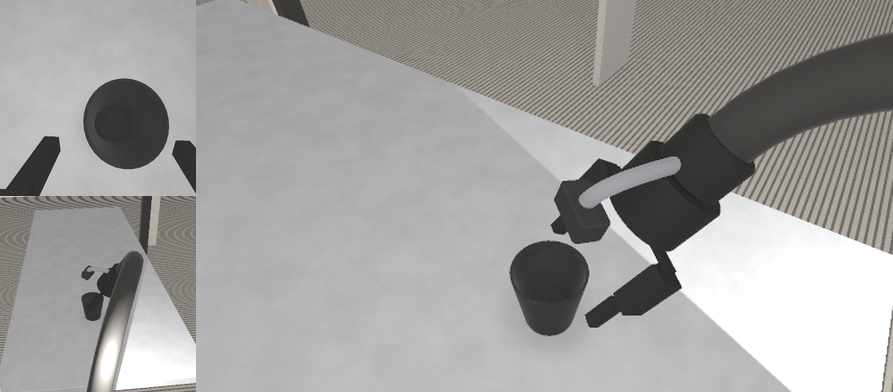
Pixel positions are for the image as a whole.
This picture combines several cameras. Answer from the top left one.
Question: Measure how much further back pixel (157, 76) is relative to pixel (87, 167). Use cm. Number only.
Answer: 4.6

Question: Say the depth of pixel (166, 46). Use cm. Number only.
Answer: 24.3

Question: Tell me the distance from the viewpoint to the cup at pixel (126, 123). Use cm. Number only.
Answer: 19.5

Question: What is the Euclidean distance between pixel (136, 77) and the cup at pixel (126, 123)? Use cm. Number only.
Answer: 8.5

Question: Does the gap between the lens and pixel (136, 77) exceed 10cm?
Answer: yes

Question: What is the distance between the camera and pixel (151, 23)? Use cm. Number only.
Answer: 25.2

